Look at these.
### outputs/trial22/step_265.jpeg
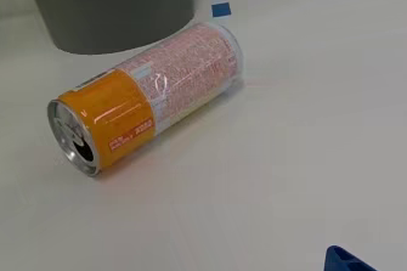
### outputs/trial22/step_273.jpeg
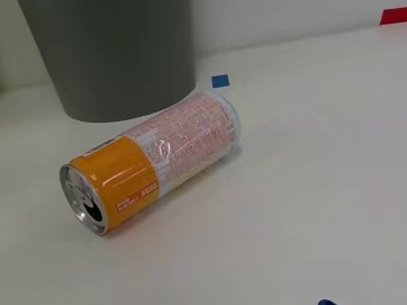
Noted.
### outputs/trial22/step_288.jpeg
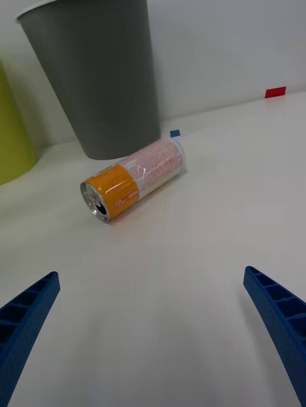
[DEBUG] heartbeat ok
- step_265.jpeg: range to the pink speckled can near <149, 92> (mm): 289
